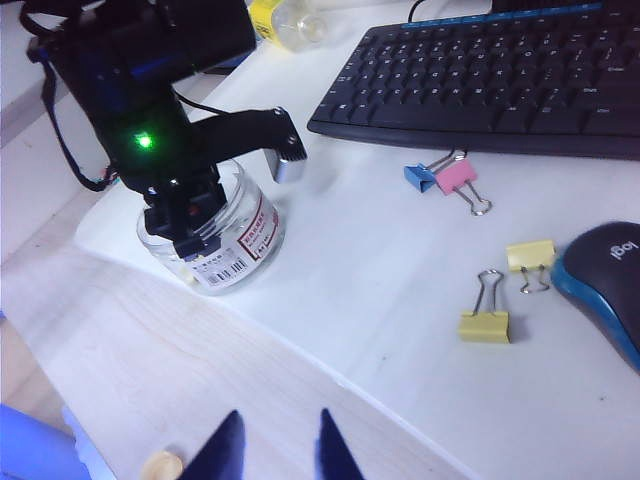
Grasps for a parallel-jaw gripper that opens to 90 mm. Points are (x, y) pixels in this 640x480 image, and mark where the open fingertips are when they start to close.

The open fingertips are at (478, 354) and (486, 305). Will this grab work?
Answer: Yes

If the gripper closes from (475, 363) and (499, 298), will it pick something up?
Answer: Yes

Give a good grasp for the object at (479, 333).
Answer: [[481, 360], [488, 300]]

